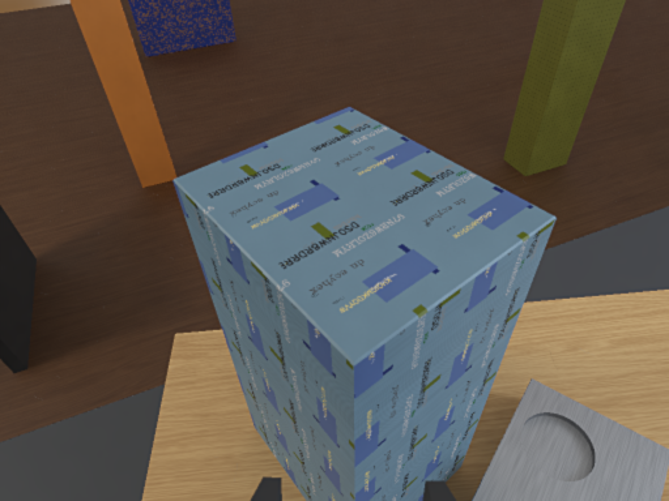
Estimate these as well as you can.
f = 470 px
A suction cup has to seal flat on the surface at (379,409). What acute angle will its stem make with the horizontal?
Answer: About 0°.
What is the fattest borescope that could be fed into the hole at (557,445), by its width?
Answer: About 48 mm.
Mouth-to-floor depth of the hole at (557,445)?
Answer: About 5 mm.
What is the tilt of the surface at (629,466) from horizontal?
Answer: About 0°.
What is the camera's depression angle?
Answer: About 44°.
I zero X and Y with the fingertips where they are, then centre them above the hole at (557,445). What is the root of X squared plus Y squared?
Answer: About 174 mm.
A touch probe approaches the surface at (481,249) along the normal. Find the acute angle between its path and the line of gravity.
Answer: About 0°.
